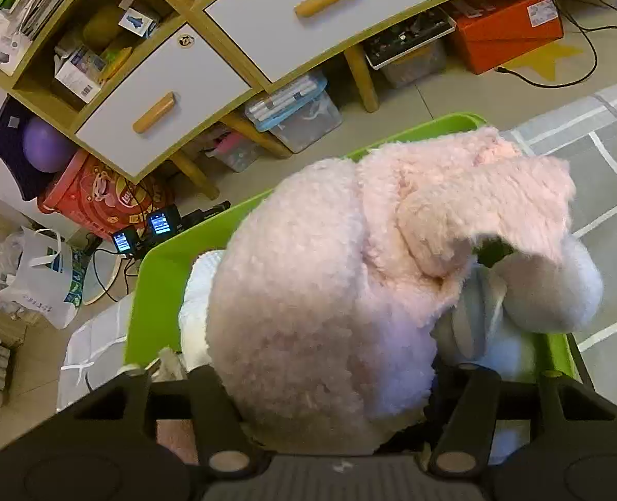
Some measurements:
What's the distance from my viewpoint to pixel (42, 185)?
approximately 87.3cm
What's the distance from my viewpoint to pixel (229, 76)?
approximately 66.0cm
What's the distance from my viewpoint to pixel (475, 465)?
approximately 5.2cm
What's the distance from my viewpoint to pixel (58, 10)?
approximately 46.9cm
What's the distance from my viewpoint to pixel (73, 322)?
approximately 124.4cm
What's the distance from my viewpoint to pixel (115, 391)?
approximately 7.8cm
